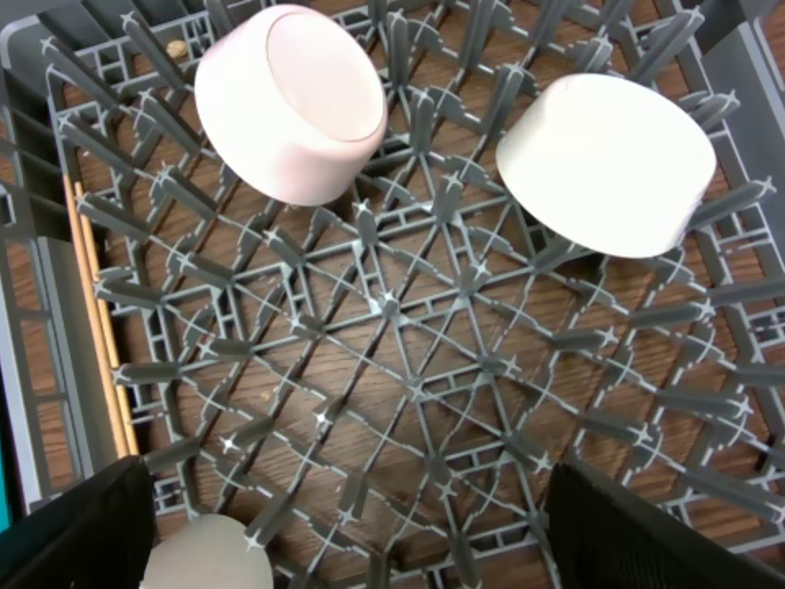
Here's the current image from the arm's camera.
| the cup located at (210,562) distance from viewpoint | 28.7 centimeters |
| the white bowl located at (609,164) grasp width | 10.4 centimeters |
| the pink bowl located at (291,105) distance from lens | 27.9 centimeters |
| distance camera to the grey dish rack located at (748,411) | 26.5 centimeters |
